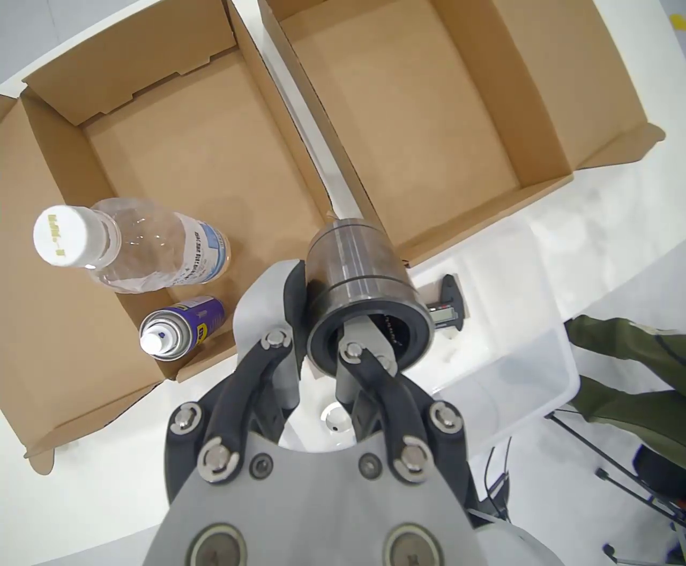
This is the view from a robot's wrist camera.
- camera depth of the spot at [592, 404] (m): 0.818
- depth gap the spot at [453, 387] vs the spot at [509, 403] (m): 0.063
- the spot at [249, 56] / the spot at [175, 247] distance (m): 0.224
- viewer distance to the spot at [93, 154] (m): 0.270
- the spot at [543, 65] z-depth (m): 0.245
- farther from camera (the spot at [175, 247] vs the spot at [249, 56]): spot at [249, 56]
